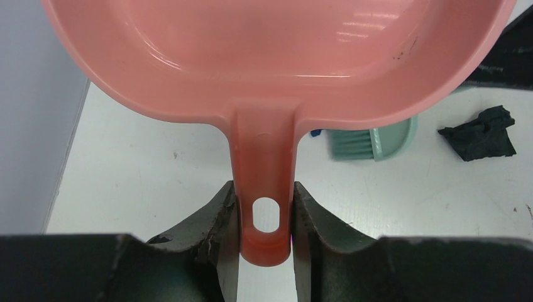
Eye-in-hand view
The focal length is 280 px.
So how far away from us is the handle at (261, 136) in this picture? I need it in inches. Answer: Maybe 4.5 inches.
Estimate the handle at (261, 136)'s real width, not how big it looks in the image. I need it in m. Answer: 0.026 metres wide.
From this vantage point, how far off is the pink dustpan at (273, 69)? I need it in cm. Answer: About 12.6 centimetres from the camera.
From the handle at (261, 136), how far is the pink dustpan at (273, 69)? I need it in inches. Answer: Just about 1.4 inches.
